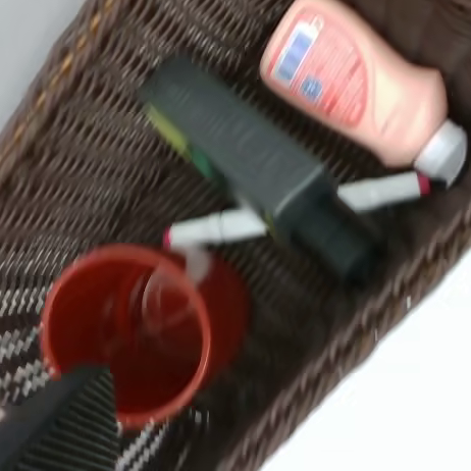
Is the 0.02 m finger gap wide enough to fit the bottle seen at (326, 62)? no
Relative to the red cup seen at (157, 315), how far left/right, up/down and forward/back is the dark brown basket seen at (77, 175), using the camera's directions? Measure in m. left: 0.033, then up: 0.080, then back: 0.041
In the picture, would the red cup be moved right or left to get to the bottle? right
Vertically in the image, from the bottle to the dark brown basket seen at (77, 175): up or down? down
